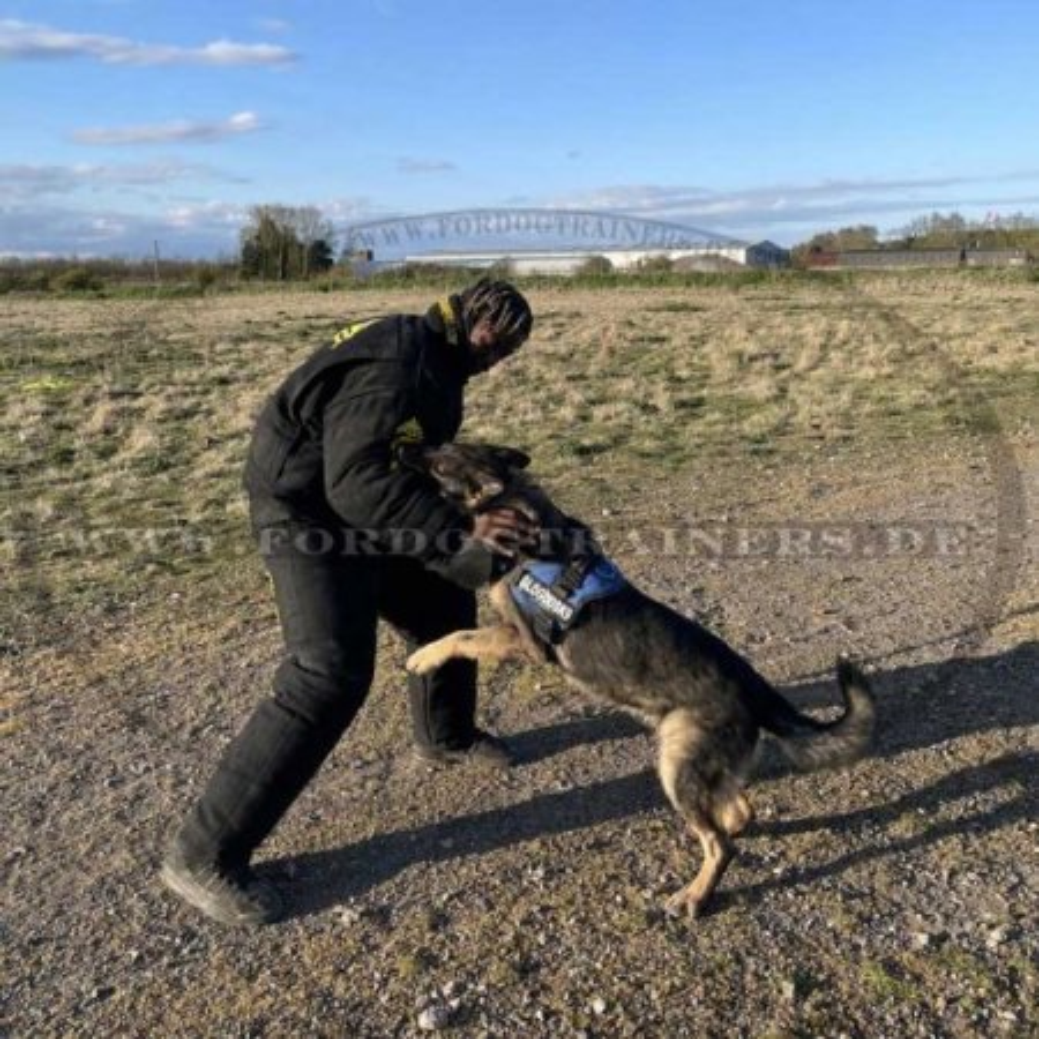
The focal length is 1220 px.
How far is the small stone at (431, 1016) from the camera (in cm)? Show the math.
Edges: (416, 1017), (450, 1017)
Real span ~ 9.1 cm
Span in pixels = 450 - 416 = 34 px
Distance = focal length * real span / span in pixels = 1220 * 9.1 / 34 = 326.5 cm
